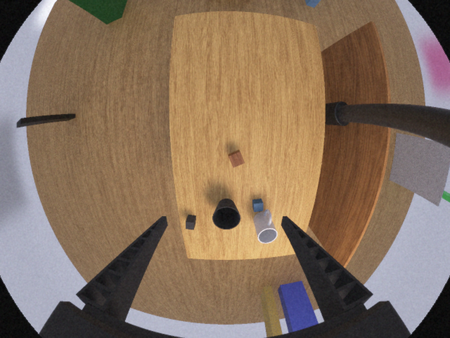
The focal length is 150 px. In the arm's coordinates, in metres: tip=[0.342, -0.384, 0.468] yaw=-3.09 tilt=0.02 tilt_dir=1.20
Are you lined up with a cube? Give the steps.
Cube: at (236, 158)
Going straight down, the gripper lands at: (225, 149)
Gap right in the image ~ 0.032 m
Gap up in the image ~ -0.022 m
Image right, in the arm's axes = (cos(yaw), sin(yaw)) = (cos(-3.09), sin(-3.09)) = (-0.999, -0.052)
Image up, in the arm's axes = (-sin(yaw), cos(yaw)) = (0.052, -0.999)
Move = gap right * image right + gap up * image up = 0.032 * (-0.999, -0.052) + (-0.022) * (0.052, -0.999) = (-0.033, 0.020) m
Goal = tip + move = (0.342, -0.384) + (-0.033, 0.020) = (0.309, -0.364) m
Length of the move = sqrt((-0.033)**2 + 0.020**2) = 0.039 m
Lined up (within 0.02 m)? 0.039 >= 0.02, so no
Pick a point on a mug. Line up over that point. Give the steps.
Mug: at (264, 224)
Going straight down, the gripper lands at: (225, 149)
Gap right in the image ~ 0.123 m
Gap up in the image ~ -0.227 m
Image right, in the arm's axes = (cos(yaw), sin(yaw)) = (cos(-3.09), sin(-3.09)) = (-0.999, -0.052)
Image up, in the arm's axes = (-sin(yaw), cos(yaw)) = (0.052, -0.999)
Move = gap right * image right + gap up * image up = 0.123 * (-0.999, -0.052) + (-0.227) * (0.052, -0.999) = (-0.135, 0.220) m
Goal = tip + move = (0.342, -0.384) + (-0.135, 0.220) = (0.207, -0.164) m
Length of the move = sqrt((-0.135)**2 + 0.220**2) = 0.258 m
Lined up to begin with (within 0.02 m)? 0.258 >= 0.02, so no
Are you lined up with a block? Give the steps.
Block: at (257, 205)
Going straight down, the gripper lands at: (225, 149)
Gap right in the image ~ 0.107 m
Gap up in the image ~ -0.179 m
Image right, in the arm's axes = (cos(yaw), sin(yaw)) = (cos(-3.09), sin(-3.09)) = (-0.999, -0.052)
Image up, in the arm's axes = (-sin(yaw), cos(yaw)) = (0.052, -0.999)
Move = gap right * image right + gap up * image up = 0.107 * (-0.999, -0.052) + (-0.179) * (0.052, -0.999) = (-0.116, 0.173) m
Goal = tip + move = (0.342, -0.384) + (-0.116, 0.173) = (0.226, -0.211) m
Length of the move = sqrt((-0.116)**2 + 0.173**2) = 0.208 m
Lined up (within 0.02 m)? 0.208 >= 0.02, so no
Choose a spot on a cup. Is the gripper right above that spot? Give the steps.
Cup: at (226, 215)
Going straight down, the gripper lands at: (225, 149)
Gap right in the image ~ 0.004 m
Gap up in the image ~ -0.228 m
Image right, in the arm's axes = (cos(yaw), sin(yaw)) = (cos(-3.09), sin(-3.09)) = (-0.999, -0.052)
Image up, in the arm's axes = (-sin(yaw), cos(yaw)) = (0.052, -0.999)
Move = gap right * image right + gap up * image up = 0.004 * (-0.999, -0.052) + (-0.228) * (0.052, -0.999) = (-0.016, 0.228) m
Goal = tip + move = (0.342, -0.384) + (-0.016, 0.228) = (0.326, -0.156) m
Length of the move = sqrt((-0.016)**2 + 0.228**2) = 0.229 m
Lined up (within 0.02 m)? 0.229 >= 0.02, so no
